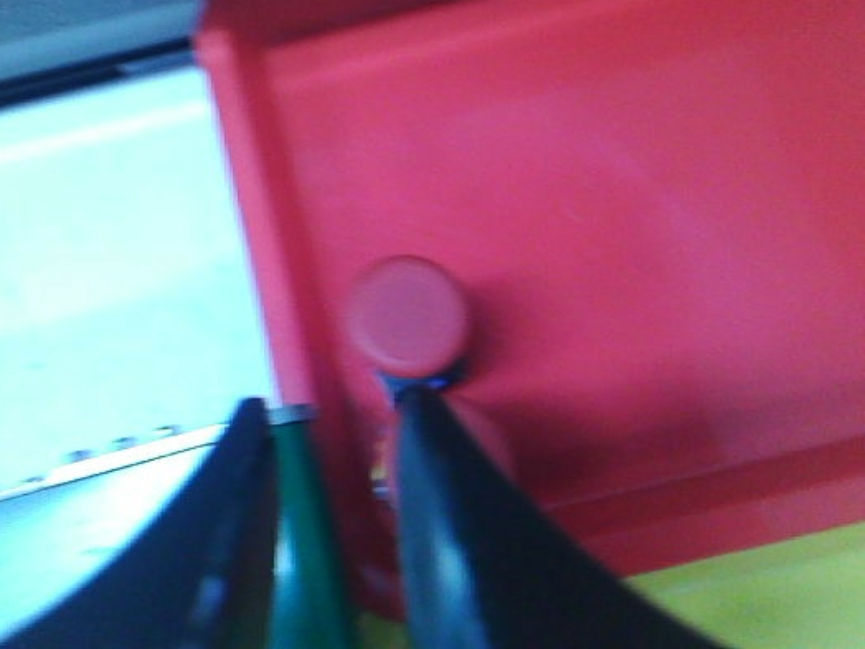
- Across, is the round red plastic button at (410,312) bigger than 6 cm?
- no
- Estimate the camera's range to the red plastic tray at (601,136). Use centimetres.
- I'd say 33.5 cm.
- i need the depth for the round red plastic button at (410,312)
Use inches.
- Somewhere near 9.5 in.
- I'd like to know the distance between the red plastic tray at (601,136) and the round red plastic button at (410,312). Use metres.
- Roughly 0.144 m in a straight line.
